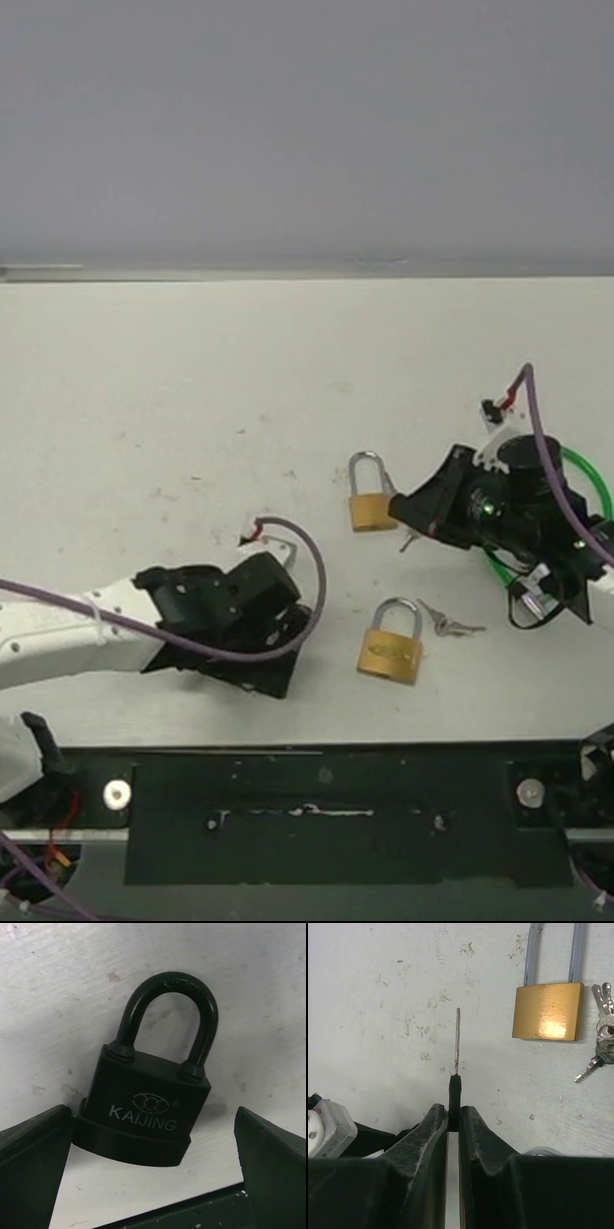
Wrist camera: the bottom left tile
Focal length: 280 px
(1) Depth estimate for the black padlock at <147, 1101>, please. Round it.
Solution: 5 inches
(2) What is the Euclidean distance between the spot at <284, 1145> and the spot at <151, 974>? Round it.
Solution: 3 inches
(3) Where along the depth axis is the spot at <53, 961>, counting from the camera? Round it.
Solution: 5 inches
